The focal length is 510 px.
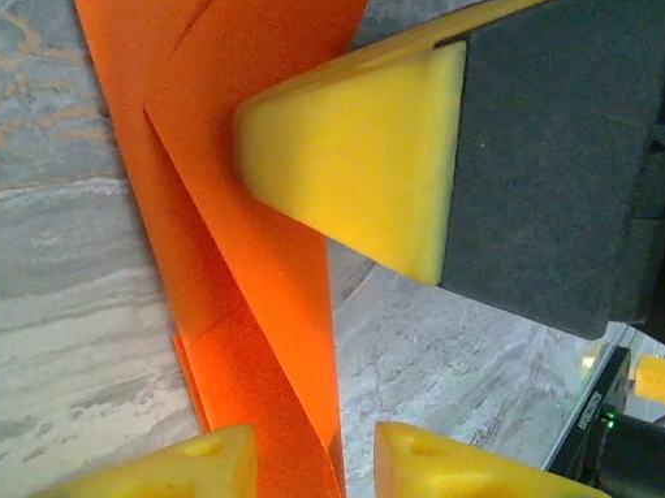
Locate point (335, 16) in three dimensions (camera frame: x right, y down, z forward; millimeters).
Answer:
(0, -52, 116)

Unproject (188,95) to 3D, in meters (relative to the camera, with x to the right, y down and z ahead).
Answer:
(-0.026, -0.028, 0.091)

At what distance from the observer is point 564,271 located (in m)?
0.082

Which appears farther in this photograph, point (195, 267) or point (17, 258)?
point (195, 267)

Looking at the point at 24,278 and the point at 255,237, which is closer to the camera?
the point at 24,278

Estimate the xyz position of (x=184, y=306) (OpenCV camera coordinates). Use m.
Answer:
(-0.028, 0.011, 0.096)

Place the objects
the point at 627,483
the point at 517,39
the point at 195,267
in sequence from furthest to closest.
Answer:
the point at 627,483 > the point at 195,267 > the point at 517,39

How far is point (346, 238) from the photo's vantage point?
8.3 cm

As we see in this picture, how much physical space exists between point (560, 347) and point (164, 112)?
28.5 centimetres

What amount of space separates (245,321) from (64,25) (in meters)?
0.063

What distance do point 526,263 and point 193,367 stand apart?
0.064 meters

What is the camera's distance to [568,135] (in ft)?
0.246

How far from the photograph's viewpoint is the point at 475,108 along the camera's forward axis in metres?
0.072

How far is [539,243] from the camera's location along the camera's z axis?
3.15 inches

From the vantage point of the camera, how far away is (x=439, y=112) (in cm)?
7.1

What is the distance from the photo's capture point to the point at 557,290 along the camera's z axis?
8.3 cm

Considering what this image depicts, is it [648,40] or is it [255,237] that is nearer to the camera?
[648,40]

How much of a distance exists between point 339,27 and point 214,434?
0.297ft

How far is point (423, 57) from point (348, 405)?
0.103m

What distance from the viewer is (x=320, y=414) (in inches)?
4.93

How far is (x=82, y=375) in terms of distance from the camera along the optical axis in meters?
0.083

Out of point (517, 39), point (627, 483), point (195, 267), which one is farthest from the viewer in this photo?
point (627, 483)
